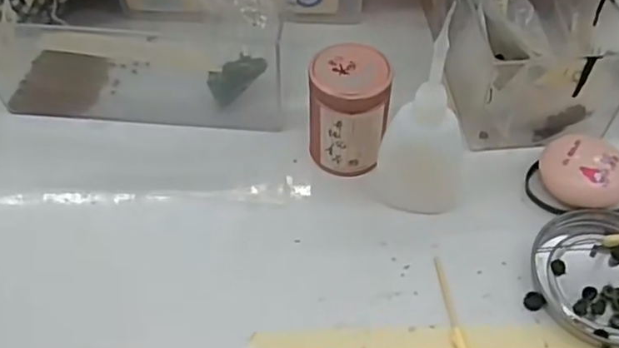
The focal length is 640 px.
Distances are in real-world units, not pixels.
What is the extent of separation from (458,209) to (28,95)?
27.4cm

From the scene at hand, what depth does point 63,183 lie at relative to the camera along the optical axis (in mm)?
375

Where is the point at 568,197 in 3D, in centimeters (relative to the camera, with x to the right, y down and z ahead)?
(14.4, 1.3, 34.7)

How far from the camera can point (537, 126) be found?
379mm

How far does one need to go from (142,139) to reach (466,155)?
7.84 inches

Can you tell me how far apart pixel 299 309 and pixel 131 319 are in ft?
0.274

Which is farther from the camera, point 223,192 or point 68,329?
point 223,192

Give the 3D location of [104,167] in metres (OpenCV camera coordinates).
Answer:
(-0.121, -0.004, 0.383)

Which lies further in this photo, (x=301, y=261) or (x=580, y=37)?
(x=580, y=37)

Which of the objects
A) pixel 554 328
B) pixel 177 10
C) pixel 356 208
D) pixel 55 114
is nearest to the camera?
pixel 554 328

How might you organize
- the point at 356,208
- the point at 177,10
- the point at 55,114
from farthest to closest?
the point at 177,10 → the point at 55,114 → the point at 356,208

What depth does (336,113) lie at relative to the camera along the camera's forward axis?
0.336 meters

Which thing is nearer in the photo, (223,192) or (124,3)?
(223,192)

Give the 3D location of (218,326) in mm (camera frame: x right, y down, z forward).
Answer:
(-44, 75, 315)

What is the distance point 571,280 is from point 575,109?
10.4 cm

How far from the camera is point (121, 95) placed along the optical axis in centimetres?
41.7

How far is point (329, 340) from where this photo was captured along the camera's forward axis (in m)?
0.310

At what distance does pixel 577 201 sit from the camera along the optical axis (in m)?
0.345

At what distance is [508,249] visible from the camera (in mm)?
338

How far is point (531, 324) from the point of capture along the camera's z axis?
310 mm

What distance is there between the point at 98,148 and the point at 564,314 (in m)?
0.280

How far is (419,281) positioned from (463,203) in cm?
5.9

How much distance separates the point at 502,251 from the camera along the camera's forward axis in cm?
33.7
